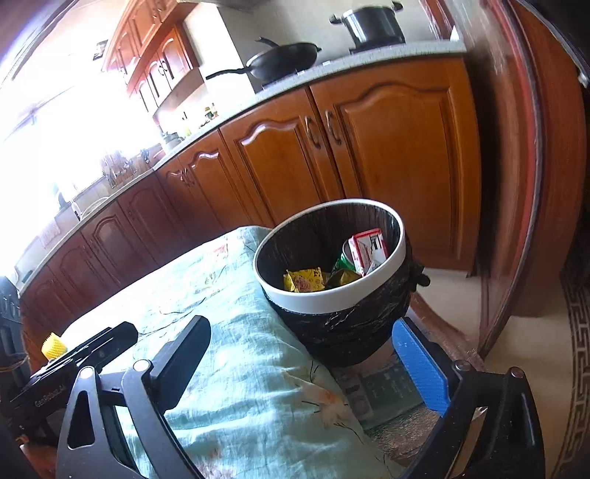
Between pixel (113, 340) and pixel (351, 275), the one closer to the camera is pixel (113, 340).
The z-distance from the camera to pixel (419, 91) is 41.3cm.
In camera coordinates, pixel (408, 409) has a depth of 28.5cm.
